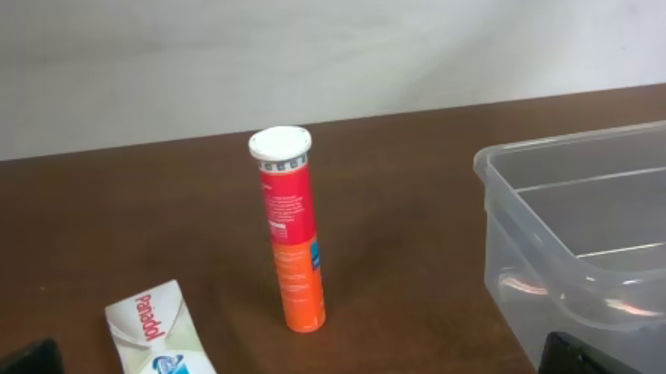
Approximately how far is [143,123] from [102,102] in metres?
0.06

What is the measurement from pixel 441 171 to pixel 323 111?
0.20 metres

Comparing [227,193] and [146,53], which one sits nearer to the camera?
[227,193]

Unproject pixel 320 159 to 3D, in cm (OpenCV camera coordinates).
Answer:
(-1.4, -3.0, 54.2)

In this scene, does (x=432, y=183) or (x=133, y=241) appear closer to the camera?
(x=133, y=241)

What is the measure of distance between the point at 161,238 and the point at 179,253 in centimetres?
3.4

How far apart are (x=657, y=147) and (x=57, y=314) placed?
1.438 feet

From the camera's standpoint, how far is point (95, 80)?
587mm

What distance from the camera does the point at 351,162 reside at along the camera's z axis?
0.53 meters

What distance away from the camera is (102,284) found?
1.263 feet

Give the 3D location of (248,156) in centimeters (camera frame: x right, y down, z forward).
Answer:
(-9.9, -3.5, 56.6)

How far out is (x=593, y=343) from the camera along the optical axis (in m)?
0.24

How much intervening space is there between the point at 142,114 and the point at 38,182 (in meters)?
0.15

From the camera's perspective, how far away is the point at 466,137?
1.842 feet

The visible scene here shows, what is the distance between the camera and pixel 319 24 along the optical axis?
1.902 ft

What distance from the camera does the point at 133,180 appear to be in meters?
0.54

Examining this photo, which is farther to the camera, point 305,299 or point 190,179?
point 190,179

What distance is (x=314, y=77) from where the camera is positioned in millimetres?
611

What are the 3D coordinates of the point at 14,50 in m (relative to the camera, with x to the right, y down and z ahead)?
(-0.381, -0.164, 0.561)

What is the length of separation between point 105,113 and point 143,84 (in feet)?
0.21

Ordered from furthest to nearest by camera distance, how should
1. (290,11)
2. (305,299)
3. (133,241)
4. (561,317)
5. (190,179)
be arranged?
(290,11) → (190,179) → (133,241) → (305,299) → (561,317)

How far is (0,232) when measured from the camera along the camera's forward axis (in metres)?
0.47

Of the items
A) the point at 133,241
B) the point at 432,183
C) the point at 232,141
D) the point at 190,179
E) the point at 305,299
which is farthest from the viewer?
the point at 232,141
